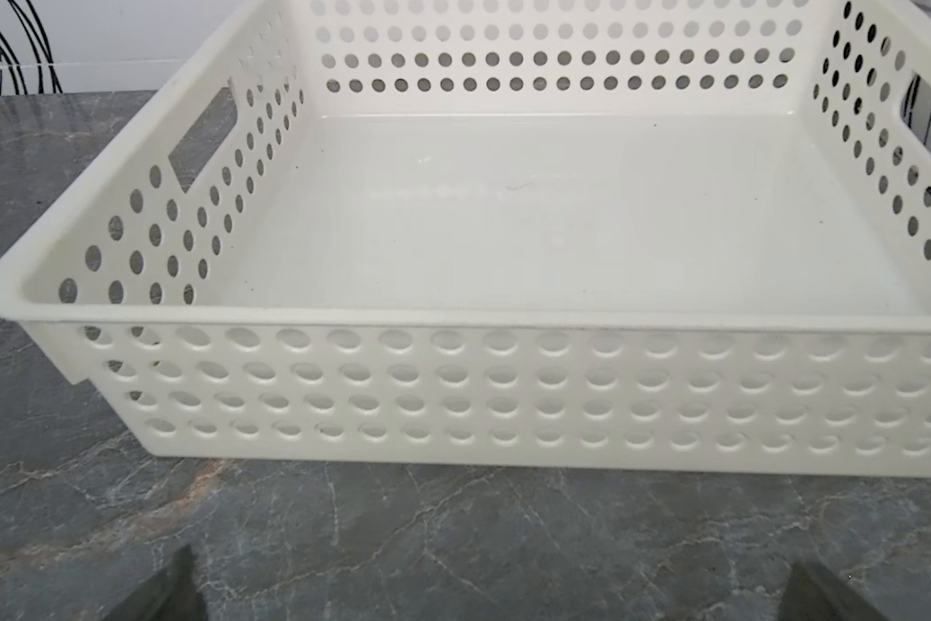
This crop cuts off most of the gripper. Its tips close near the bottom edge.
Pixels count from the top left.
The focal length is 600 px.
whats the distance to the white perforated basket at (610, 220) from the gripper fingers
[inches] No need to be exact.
9 inches.
